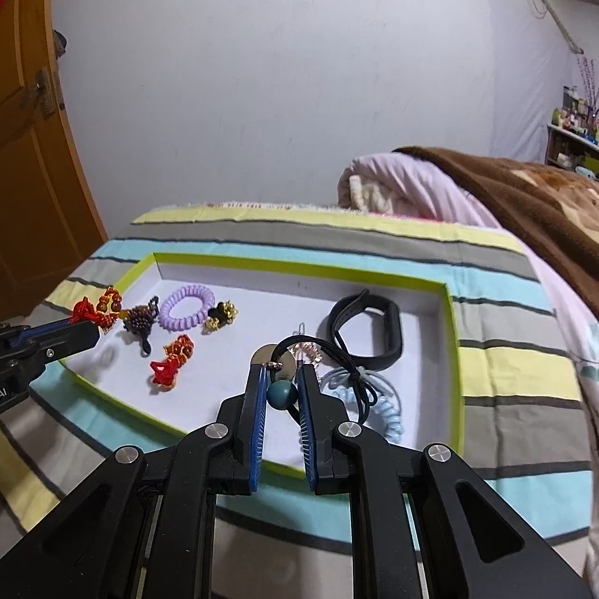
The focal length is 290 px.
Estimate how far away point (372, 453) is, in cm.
6.5
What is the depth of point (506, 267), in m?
0.24
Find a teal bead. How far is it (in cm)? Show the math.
Location: (282, 394)
Edge pixels: (282, 379), (282, 410)
Apparent size = 410 − 379 = 31 px
Actual size ≈ 1.3 cm
Distance from the camera = focal length × actual size ÷ apparent size = 290 × 1.3 ÷ 31 = 12.2 cm
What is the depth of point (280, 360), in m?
0.13
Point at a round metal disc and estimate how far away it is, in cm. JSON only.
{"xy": [261, 355], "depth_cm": 13.4}
